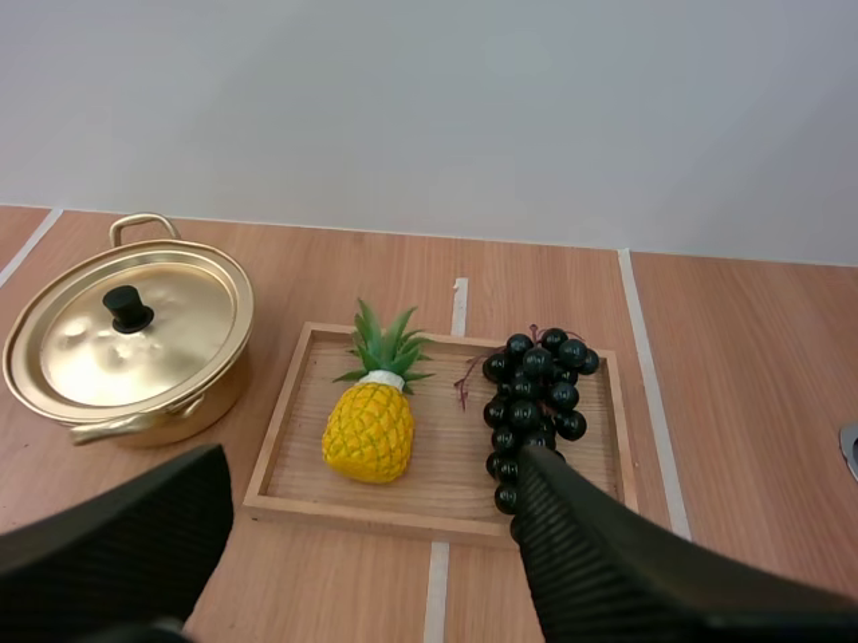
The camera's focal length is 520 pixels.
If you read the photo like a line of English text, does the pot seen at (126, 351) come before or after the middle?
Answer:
before
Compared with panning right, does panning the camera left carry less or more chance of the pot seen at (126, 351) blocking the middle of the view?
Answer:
more
